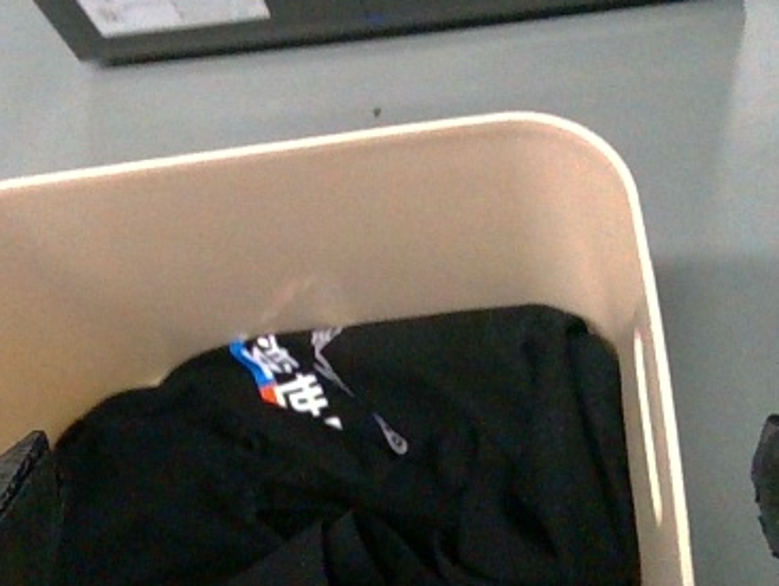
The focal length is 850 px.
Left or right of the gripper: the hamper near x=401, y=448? Right
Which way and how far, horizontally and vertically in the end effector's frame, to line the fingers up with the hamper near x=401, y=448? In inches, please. Right 1.5 in / down 10.3 in
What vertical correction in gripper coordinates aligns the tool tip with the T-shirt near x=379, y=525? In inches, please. Down 10.8 in
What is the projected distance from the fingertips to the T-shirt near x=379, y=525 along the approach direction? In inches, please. 9.4 in
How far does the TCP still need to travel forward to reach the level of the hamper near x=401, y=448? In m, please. 0.282 m
